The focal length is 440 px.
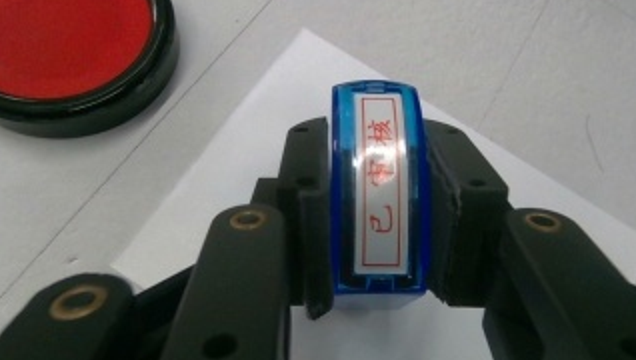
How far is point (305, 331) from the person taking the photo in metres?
0.13

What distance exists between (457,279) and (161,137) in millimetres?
102

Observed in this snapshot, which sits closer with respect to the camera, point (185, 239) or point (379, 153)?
point (379, 153)

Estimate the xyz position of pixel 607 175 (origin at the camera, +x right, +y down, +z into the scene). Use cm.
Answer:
(11.0, -0.2, 15.8)

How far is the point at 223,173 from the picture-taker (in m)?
0.14

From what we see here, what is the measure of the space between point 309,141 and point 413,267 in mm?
38

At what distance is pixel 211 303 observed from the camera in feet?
0.20

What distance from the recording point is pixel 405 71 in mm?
163

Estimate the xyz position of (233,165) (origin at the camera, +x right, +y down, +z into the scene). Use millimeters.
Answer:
(-27, -5, 142)

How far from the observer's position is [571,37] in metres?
0.18

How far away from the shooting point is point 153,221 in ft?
0.43

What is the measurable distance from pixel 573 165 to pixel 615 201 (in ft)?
0.07

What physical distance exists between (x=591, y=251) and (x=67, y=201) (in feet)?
0.44

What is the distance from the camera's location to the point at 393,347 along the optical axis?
0.418ft

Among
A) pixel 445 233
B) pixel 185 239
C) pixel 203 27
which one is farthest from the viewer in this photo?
pixel 203 27

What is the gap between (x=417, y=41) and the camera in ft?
0.55

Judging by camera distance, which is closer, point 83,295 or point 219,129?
point 83,295
